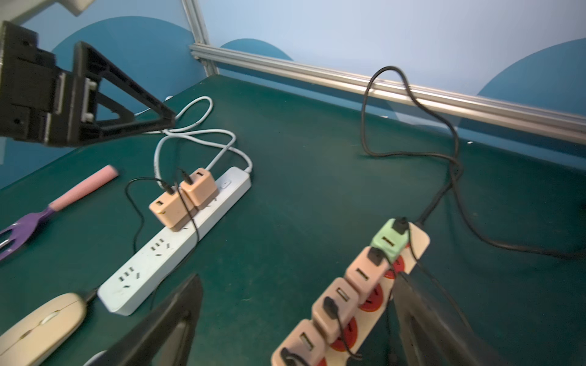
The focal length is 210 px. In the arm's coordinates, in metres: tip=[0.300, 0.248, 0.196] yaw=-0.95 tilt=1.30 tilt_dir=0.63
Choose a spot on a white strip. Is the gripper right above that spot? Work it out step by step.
White strip: pixel (148, 263)
Where the gripper would land: (306, 345)
Offset right in the picture ≈ -0.204 m
Offset up in the picture ≈ 0.088 m
Picture right, in the arm's axes = (cos(yaw), sin(yaw)) = (cos(-0.95), sin(-0.95)) = (0.582, -0.813)
Picture up, in the arm's axes = (-sin(yaw), cos(yaw)) = (0.813, 0.582)
Move = offset right × picture right + offset up × picture up = -0.204 × (0.582, -0.813) + 0.088 × (0.813, 0.582) = (-0.047, 0.217) m
New position = tip + move = (0.300, 0.248) + (-0.047, 0.217) = (0.253, 0.465) m
Length of the move = √((-0.047)² + 0.217²) = 0.222 m
Lined up (within 0.02 m)? 0.222 ≥ 0.02, so no
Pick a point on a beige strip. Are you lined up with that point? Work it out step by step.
Beige strip: pixel (420, 241)
Where the gripper would land: (306, 345)
Offset right in the picture ≈ 0.155 m
Offset up in the picture ≈ 0.110 m
Picture right, in the arm's axes = (cos(yaw), sin(yaw)) = (cos(-0.95), sin(-0.95)) = (0.582, -0.813)
Picture up, in the arm's axes = (-sin(yaw), cos(yaw)) = (0.813, 0.582)
Move = offset right × picture right + offset up × picture up = 0.155 × (0.582, -0.813) + 0.110 × (0.813, 0.582) = (0.180, -0.062) m
New position = tip + move = (0.300, 0.248) + (0.180, -0.062) = (0.480, 0.186) m
Length of the move = √(0.180² + (-0.062)²) = 0.190 m
Lined up (within 0.02 m)? 0.190 ≥ 0.02, so no
